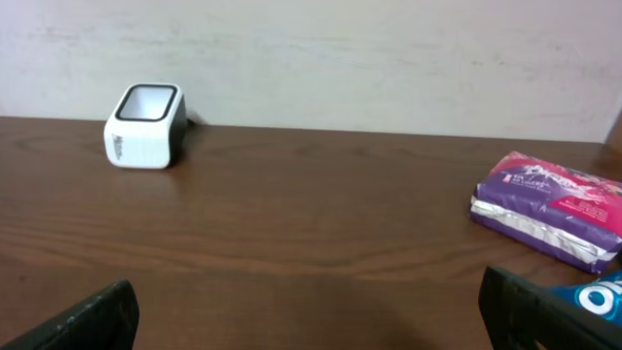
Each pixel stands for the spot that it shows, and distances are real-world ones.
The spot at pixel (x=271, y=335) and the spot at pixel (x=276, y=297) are 3.6cm apart.
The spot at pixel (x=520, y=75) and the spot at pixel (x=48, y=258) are 68.0cm apart.
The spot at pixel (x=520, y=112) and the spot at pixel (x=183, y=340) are 61.3cm apart.
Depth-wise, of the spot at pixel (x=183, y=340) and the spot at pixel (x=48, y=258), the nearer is the spot at pixel (x=183, y=340).
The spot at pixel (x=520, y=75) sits 55.7cm from the camera.
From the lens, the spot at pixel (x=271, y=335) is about 26.4cm away.
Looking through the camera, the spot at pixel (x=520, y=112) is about 59.3cm away.
